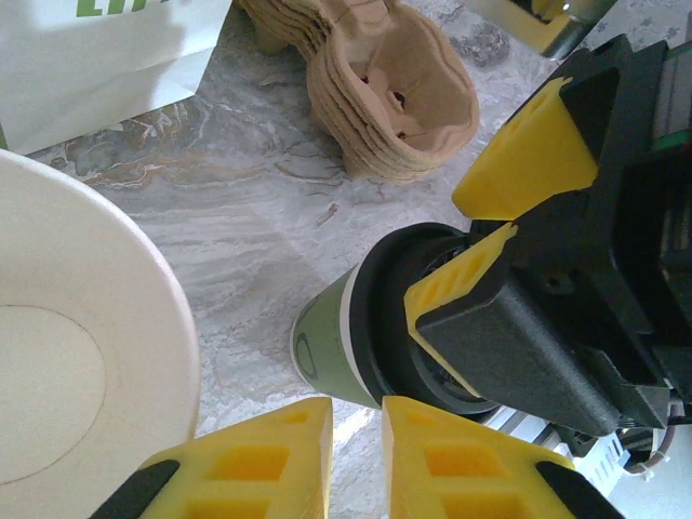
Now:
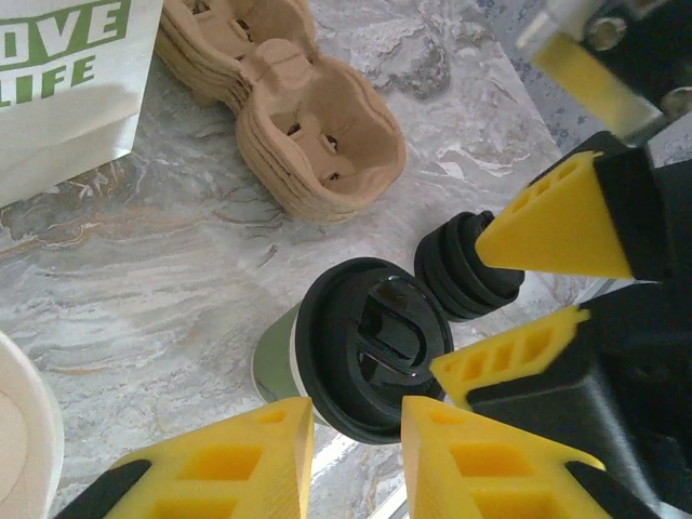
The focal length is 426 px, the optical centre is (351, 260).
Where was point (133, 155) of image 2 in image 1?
[197, 98]
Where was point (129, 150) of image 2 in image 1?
[193, 92]
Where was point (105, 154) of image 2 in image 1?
[171, 93]
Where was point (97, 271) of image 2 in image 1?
[160, 216]
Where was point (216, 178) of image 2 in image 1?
[279, 130]
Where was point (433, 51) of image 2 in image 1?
[492, 19]
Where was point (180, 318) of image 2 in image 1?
[240, 271]
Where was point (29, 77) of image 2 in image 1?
out of view
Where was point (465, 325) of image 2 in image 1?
hidden
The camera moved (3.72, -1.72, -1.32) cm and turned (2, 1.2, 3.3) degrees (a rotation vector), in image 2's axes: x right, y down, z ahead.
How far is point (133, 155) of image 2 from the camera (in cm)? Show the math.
Match in image 1: (197, 98)
Lens distortion: small
Corrected for the turn = (197, 98) rotated by (-2, -1.2, -3.3) degrees = (180, 123)
Shift in x = 180 - 133 = 47 px
Pixels from centre = 180 - 351 = -171 px
Depth = (focal length * move right - pixels from centre * move ahead) / shift = (426 * 3.72 - (-171) * (-1.32)) / 47 = (1584.72 - 225.72) / 47 = 1359 / 47 = 28.9 cm
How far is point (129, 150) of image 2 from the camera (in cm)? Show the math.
Match in image 1: (193, 92)
Lens distortion: small
Corrected for the turn = (193, 92) rotated by (-2, -1.2, -3.3) degrees = (176, 117)
Shift in x = 176 - 129 = 47 px
Pixels from centre = 176 - 351 = -175 px
Depth = (focal length * move right - pixels from centre * move ahead) / shift = (426 * 3.72 - (-175) * (-1.32)) / 47 = (1584.72 - 231) / 47 = 1353.72 / 47 = 28.8 cm
